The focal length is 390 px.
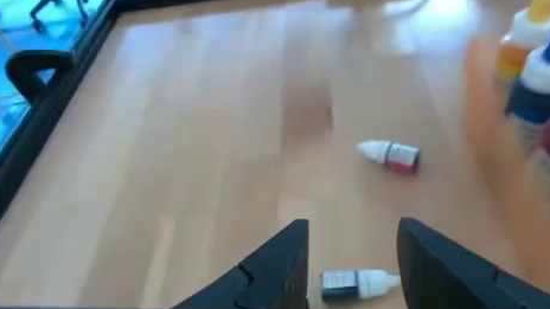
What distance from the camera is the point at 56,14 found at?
2754mm

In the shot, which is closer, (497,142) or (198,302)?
(198,302)

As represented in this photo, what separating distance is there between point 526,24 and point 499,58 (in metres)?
0.028

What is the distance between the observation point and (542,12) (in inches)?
9.02

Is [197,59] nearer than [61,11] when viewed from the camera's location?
Yes

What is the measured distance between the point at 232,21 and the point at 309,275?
36.9 cm

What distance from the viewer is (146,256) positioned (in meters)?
0.288

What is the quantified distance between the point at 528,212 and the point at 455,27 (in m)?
0.273

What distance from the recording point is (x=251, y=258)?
0.080m

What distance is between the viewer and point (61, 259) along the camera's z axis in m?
0.301

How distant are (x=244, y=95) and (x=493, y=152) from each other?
0.240 meters

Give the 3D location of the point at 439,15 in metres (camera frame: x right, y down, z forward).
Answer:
(0.190, -0.161, 0.434)

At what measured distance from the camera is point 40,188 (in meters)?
0.361

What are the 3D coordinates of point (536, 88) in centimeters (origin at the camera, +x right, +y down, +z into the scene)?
(15.4, -3.9, 21.4)

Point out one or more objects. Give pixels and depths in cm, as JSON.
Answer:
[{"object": "small white-capped dropper", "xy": [358, 284], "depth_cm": 22.4}]

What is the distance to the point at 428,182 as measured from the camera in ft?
0.928

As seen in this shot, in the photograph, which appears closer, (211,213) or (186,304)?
(186,304)

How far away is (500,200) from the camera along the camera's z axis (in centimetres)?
25.3
